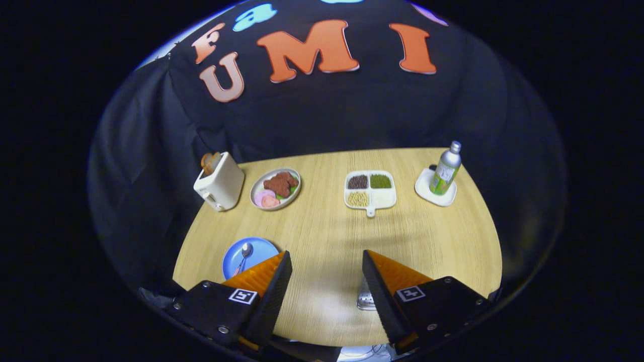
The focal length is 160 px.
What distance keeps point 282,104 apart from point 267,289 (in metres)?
0.751

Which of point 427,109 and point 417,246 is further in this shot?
point 427,109

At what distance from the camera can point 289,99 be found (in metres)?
0.597

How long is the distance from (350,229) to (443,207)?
11.29 inches

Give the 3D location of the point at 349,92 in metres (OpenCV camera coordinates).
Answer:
(0.089, -0.417, 0.528)

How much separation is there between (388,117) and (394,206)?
42.1 cm

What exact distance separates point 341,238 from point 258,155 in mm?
802

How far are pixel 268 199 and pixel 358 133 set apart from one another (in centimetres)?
49.6

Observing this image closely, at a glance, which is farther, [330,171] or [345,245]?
[330,171]

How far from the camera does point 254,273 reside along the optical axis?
3.81 inches

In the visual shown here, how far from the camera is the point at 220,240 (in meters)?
0.475

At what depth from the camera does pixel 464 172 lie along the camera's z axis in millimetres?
466

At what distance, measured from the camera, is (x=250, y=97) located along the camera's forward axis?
600 millimetres

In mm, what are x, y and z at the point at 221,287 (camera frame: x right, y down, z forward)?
(-62, 68, 64)

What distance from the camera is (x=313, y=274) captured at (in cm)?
34.7

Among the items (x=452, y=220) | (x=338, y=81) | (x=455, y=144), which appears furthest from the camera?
(x=338, y=81)

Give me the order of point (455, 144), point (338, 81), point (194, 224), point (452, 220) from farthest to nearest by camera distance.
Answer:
point (194, 224)
point (338, 81)
point (452, 220)
point (455, 144)

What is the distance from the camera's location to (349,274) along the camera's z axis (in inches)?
13.07

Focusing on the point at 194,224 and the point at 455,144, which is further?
the point at 194,224

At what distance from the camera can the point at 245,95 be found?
0.591m

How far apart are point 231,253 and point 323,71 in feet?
2.543

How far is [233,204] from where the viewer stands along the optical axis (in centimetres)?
57.3

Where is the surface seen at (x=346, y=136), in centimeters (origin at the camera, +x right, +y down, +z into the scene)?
(9.2, -26.8, 71.5)
